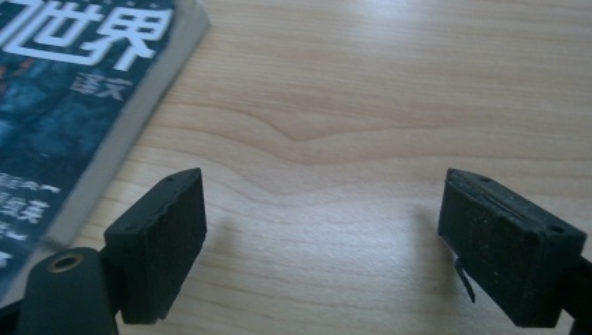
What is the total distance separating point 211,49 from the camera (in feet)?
0.519

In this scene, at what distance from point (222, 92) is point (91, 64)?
0.217 feet

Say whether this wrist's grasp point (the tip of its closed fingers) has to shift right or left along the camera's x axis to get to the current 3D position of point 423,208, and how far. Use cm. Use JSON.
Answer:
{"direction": "right", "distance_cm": 3.8}

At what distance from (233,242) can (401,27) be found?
0.136 metres

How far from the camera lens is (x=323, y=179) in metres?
0.119

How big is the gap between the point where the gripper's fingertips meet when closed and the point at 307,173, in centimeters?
1.0

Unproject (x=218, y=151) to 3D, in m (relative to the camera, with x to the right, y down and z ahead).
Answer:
(-0.032, -0.007, 0.127)

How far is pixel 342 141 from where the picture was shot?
0.127 meters

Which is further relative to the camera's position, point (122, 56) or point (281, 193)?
point (122, 56)

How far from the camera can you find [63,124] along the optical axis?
0.421ft

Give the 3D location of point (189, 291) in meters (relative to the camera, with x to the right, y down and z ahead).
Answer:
(-0.036, 0.042, 0.102)

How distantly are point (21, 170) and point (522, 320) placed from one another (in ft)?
0.546

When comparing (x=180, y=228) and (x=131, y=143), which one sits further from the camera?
(x=131, y=143)

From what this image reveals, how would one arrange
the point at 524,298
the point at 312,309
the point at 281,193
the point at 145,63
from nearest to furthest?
the point at 524,298 → the point at 312,309 → the point at 281,193 → the point at 145,63

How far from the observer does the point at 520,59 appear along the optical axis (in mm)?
143

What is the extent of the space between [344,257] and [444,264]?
33 millimetres

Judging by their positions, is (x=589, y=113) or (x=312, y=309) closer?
(x=312, y=309)

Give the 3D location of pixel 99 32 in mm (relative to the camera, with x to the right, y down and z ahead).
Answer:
(-102, -70, 158)

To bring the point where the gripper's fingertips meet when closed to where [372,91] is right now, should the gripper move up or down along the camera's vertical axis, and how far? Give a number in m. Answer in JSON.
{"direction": "up", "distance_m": 0.041}

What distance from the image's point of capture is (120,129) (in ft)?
0.425

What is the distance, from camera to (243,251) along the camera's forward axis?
0.351 ft

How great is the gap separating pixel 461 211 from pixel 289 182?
6.1 cm

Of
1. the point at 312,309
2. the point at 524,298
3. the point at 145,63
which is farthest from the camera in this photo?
the point at 145,63

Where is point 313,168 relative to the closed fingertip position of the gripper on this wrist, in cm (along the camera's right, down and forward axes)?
(-0.2, -0.6, 0.9)

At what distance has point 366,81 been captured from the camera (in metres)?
0.142

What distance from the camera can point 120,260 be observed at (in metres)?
0.060

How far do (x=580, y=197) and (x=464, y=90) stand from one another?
60mm
